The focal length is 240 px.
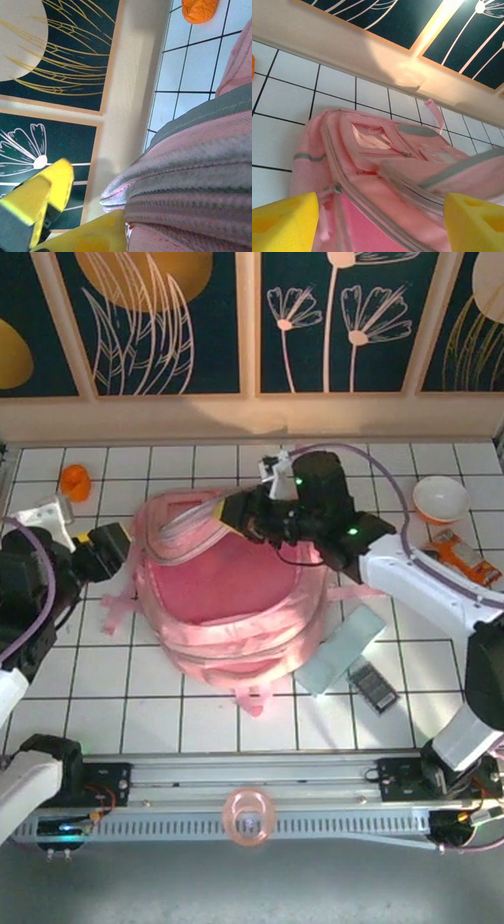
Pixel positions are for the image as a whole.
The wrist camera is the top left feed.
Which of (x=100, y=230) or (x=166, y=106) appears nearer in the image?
(x=100, y=230)

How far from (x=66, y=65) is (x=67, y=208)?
0.389m

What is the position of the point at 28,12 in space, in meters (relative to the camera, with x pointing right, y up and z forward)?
(-0.228, 0.266, 0.570)

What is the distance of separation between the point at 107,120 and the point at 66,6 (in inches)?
12.01

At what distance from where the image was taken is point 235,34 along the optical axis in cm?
40.0

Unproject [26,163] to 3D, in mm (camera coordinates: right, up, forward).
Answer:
(-255, -96, 611)

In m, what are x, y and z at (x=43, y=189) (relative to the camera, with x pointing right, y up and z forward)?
(-0.073, -0.056, 0.210)

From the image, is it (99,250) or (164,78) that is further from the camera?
(164,78)

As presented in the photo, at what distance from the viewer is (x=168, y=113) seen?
1.808 feet

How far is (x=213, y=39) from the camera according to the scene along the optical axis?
0.448 m

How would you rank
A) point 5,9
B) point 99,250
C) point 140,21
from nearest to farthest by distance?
1. point 99,250
2. point 5,9
3. point 140,21

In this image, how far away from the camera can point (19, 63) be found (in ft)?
1.893

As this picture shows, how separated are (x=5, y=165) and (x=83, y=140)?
202mm

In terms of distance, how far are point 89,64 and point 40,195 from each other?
0.487m

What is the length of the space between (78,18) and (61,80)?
161 mm

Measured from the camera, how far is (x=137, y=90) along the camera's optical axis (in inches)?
27.37

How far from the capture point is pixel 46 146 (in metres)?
0.624

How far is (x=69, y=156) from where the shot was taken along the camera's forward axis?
650 mm

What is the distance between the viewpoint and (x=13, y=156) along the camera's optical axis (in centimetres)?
59.7

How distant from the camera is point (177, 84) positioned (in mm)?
531

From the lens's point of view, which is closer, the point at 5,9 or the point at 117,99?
the point at 5,9

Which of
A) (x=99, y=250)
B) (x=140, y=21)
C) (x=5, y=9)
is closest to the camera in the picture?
(x=99, y=250)

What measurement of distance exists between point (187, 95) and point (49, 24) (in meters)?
0.374
